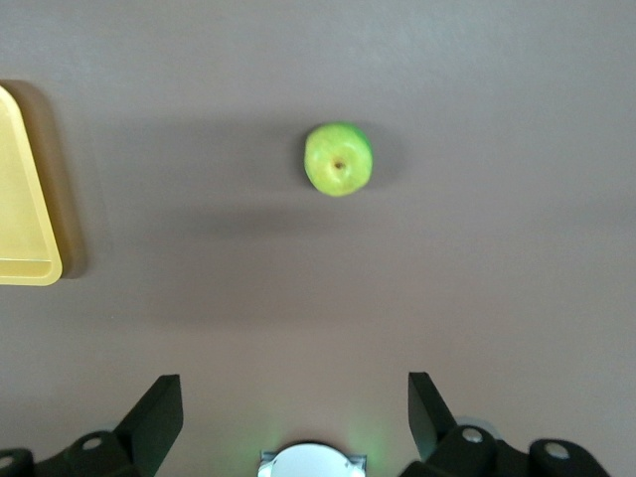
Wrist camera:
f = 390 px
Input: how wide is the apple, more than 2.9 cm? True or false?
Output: True
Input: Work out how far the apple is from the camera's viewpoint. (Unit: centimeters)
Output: It's roughly 39.6 cm from the lens.
